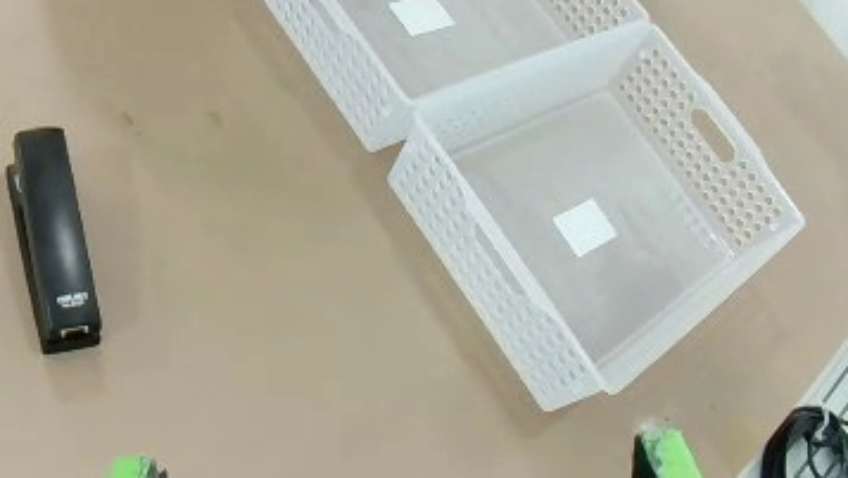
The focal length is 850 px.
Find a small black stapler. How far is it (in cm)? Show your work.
Pixel: (43, 196)
Edges: (30, 132), (73, 349)
Size in the image = √((73 − 30)² + (349 − 132)²) = 221 px
Physical size ≈ 11.8 cm
Distance from the camera = focal length × physical size / size in the image = 850 × 11.8 / 221 = 45.4 cm
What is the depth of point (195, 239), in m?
0.508
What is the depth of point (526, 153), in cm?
65.4
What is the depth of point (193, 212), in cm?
51.5
